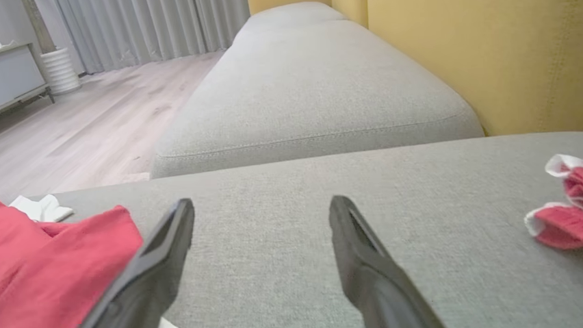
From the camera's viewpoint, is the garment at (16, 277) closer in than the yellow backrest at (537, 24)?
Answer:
Yep
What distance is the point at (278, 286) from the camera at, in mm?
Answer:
Approx. 214 mm
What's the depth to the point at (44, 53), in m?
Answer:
Approx. 2.796 m
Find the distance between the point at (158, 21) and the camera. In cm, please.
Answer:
Approx. 339.8 cm
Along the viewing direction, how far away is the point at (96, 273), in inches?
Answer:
Approx. 7.3 in
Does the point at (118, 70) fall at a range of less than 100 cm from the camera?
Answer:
Nope
